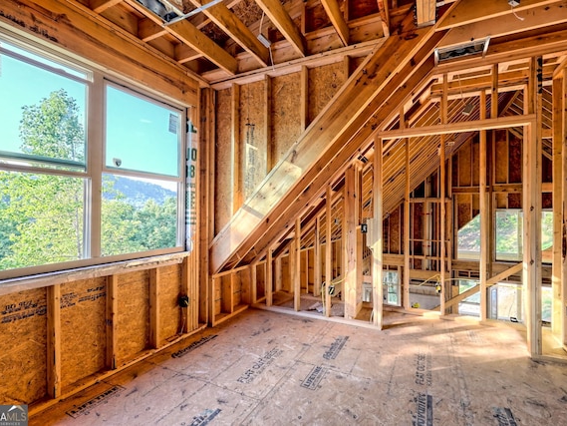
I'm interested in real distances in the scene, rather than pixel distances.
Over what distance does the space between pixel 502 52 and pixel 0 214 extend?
4388 millimetres

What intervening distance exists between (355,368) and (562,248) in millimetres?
2388

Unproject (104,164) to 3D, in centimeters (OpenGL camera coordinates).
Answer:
(-153, 42, -238)

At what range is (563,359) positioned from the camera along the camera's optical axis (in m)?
2.65

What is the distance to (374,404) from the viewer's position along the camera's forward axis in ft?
6.80

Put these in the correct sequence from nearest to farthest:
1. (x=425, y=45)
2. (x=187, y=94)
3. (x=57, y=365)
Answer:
(x=57, y=365) < (x=425, y=45) < (x=187, y=94)

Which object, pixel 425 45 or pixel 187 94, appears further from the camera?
pixel 187 94

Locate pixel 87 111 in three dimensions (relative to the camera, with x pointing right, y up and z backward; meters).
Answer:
(-1.59, 0.82, -2.26)

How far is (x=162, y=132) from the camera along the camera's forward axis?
2.96 m

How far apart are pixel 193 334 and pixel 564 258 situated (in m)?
3.96

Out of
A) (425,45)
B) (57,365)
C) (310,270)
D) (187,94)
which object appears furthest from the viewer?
(310,270)

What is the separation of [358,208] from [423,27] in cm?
200

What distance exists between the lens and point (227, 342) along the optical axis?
306 centimetres

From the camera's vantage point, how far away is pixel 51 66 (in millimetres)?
2078

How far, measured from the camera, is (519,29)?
92.4 inches

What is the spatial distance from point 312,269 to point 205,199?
3038 mm

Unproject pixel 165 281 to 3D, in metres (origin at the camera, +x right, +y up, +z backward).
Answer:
(-1.28, -0.74, -3.04)

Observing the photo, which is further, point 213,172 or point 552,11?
point 213,172

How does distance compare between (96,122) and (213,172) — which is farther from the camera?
(213,172)

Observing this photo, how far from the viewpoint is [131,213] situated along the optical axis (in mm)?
2636

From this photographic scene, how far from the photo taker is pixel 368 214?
5.39 m

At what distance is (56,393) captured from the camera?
2077 mm

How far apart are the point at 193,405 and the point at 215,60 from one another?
10.00 feet
